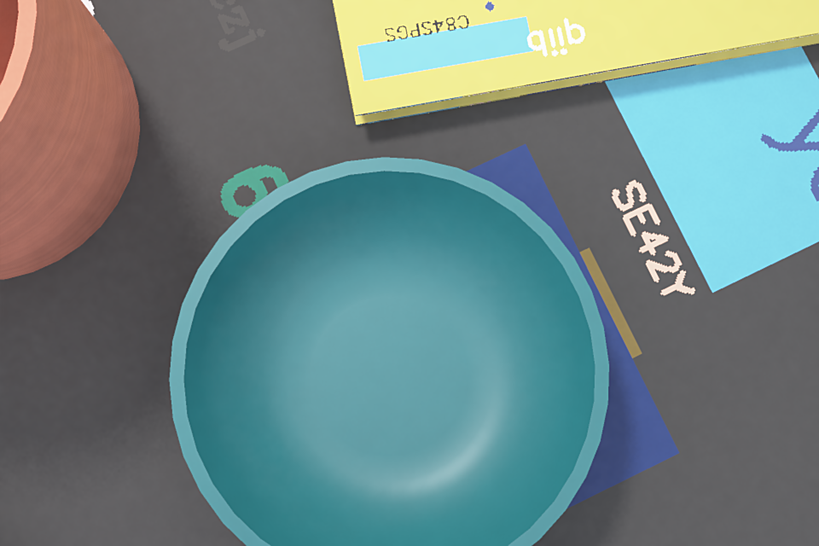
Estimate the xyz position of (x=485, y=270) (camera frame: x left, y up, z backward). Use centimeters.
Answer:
(-1.8, 0.0, -24.2)

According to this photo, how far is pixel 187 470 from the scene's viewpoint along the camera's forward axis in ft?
0.802

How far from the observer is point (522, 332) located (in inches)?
9.50

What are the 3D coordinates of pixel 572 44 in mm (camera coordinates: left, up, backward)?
(-39, 54, -249)

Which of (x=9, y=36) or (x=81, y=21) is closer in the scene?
(x=81, y=21)

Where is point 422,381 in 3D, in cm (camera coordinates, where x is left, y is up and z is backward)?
(-0.3, -2.5, -24.4)

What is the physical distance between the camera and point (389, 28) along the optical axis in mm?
249

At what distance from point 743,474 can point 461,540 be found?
7.1 centimetres

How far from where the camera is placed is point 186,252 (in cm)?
25.1

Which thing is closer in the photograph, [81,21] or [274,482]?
[81,21]

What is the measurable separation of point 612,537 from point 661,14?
12.4 centimetres

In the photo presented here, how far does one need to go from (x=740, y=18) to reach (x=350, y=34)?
0.093 meters

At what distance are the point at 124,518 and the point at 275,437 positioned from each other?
4.0 centimetres

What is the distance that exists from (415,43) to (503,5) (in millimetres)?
23

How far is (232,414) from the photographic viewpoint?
233 millimetres

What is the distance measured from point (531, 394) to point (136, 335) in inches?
3.67

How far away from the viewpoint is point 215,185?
0.253 m

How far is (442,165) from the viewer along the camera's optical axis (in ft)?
0.750

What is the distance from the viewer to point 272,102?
25.6 centimetres

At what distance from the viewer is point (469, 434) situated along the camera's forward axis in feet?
0.797
